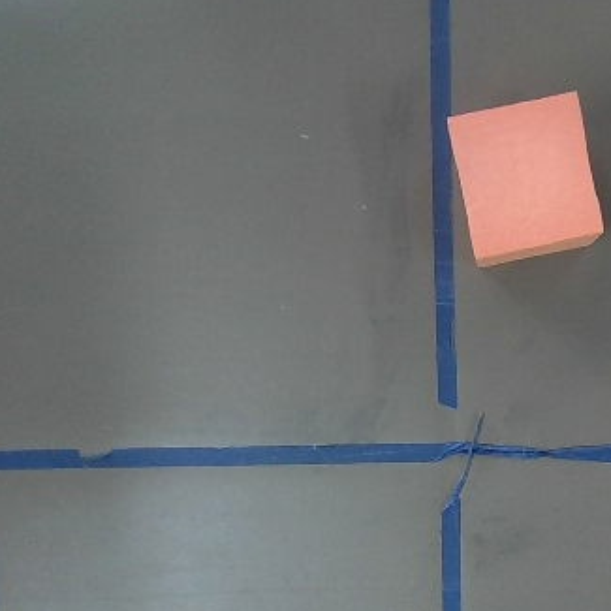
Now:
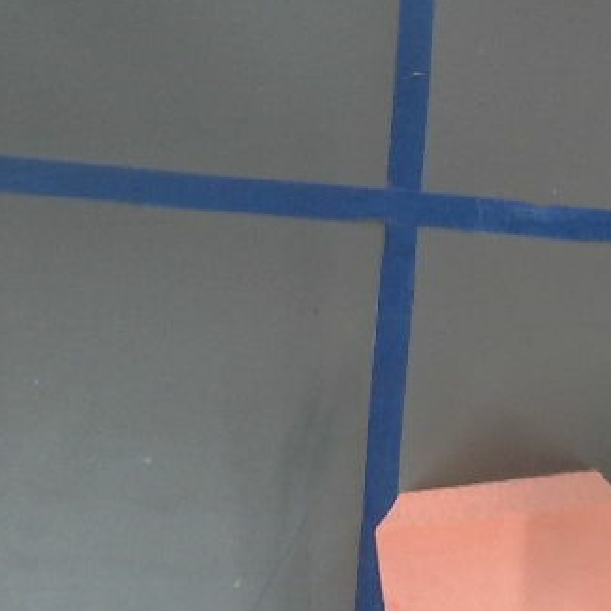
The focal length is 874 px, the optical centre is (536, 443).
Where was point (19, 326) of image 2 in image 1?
[226, 62]
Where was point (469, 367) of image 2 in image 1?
[486, 65]
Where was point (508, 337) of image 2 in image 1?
[508, 45]
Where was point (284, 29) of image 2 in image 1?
out of view
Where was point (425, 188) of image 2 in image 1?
out of view
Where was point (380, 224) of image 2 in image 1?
out of view
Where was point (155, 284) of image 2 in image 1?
[301, 31]
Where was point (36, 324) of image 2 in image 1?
[235, 60]
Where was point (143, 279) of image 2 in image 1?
[294, 28]
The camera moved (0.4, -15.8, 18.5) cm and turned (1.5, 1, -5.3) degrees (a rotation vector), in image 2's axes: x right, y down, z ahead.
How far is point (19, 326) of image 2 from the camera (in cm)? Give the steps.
Same point in image 1: (226, 62)
Lens distortion: small
Corrected for the turn = (226, 62) rotated by (-1.5, -1, 5.3) degrees = (248, 59)
Parallax in y = 59 - 326 = -267 px
Pixels from centre = 59 - 443 = -384 px
Depth = (focal length · move down - pixels from centre · move ahead) / parallax = (874 · (-15.8) - (-384) · 18.5) / (-267) = (-13809.2 - (-7104)) / (-267) = -6705.2 / (-267) = 25.1 cm
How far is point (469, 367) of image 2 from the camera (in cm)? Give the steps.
Same point in image 1: (486, 65)
Lens distortion: small
Corrected for the turn = (486, 65) rotated by (-1.5, -1, 5.3) degrees = (505, 88)
Parallax in y = 88 - 367 = -279 px
Pixels from centre = 88 - 443 = -355 px
Depth = (focal length · move down - pixels from centre · move ahead) / parallax = (874 · (-15.8) - (-355) · 18.5) / (-279) = (-13809.2 - (-6567.5)) / (-279) = -7241.7 / (-279) = 26.0 cm
